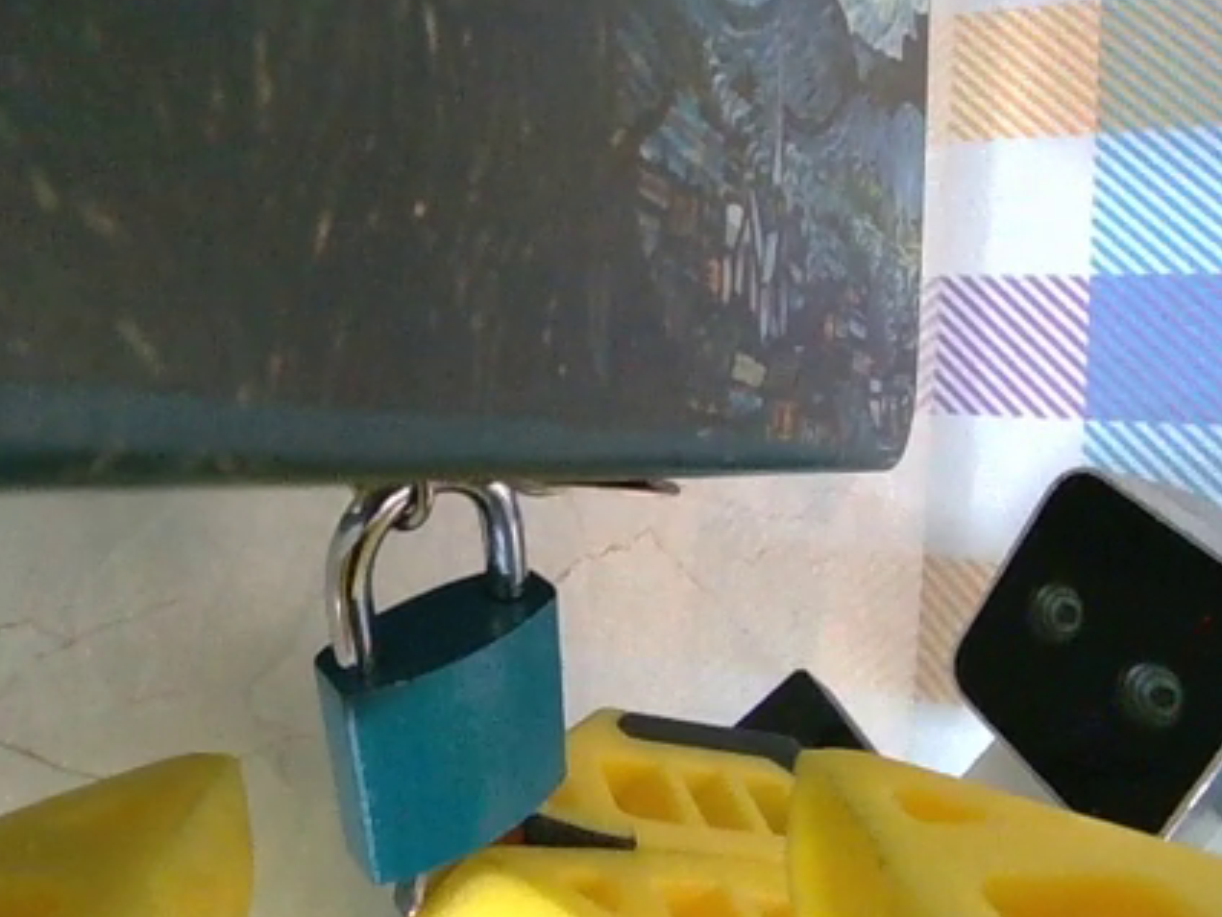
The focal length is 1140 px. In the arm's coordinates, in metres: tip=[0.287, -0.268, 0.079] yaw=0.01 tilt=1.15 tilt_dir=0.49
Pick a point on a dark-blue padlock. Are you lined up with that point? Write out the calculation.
Dark-blue padlock: at (445, 684)
Spot straight below the gripper: (3, 710)
Offset right in the image ≈ 0.008 m
Offset up in the image ≈ 0.007 m
Image right, in the arm's axes = (cos(yaw), sin(yaw)) = (cos(0.01), sin(0.01)) = (1.000, 0.010)
Image up, in the arm's axes = (-sin(yaw), cos(yaw)) = (-0.010, 1.000)
Move = offset right * image right + offset up * image up = 0.008 * (1.000, 0.010) + 0.007 * (-0.010, 1.000) = (0.008, 0.007) m
Goal = tip + move = (0.287, -0.268) + (0.008, 0.007) = (0.295, -0.261) m
Distance to move = sqrt(0.008^2 + 0.007^2) = 0.011 m
Lined up (within 0.02 m)? 0.011 < 0.02, so yes
